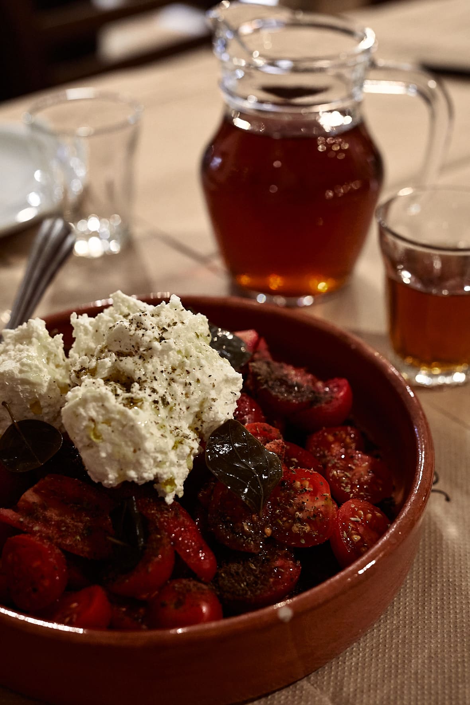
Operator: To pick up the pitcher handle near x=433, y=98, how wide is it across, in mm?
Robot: Close to 43 millimetres.
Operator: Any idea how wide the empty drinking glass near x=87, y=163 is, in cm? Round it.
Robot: 6 centimetres
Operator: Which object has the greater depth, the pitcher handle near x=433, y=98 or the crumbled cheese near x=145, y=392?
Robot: The pitcher handle is deeper.
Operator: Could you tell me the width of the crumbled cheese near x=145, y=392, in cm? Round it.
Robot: Around 6 centimetres, I'd say.
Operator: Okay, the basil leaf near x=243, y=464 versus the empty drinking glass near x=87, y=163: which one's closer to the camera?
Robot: The closer one is the basil leaf.
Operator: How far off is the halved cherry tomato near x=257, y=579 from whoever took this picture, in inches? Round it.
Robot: 14 inches, roughly.
